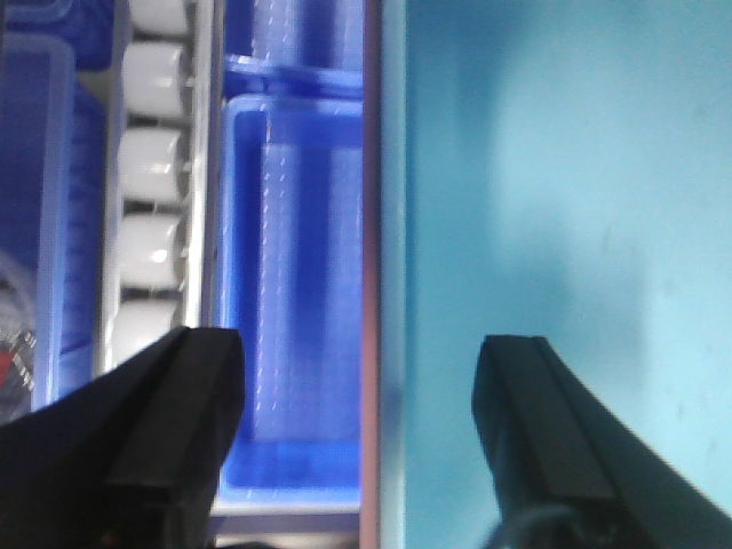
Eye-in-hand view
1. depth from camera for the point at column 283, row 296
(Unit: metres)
0.776 m
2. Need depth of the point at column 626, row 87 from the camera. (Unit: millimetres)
198 mm
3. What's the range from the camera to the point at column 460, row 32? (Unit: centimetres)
21.4 cm
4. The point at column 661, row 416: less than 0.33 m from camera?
Yes
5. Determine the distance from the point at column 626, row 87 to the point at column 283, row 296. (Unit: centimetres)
62.1 cm
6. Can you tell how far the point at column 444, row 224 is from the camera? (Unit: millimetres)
205 mm
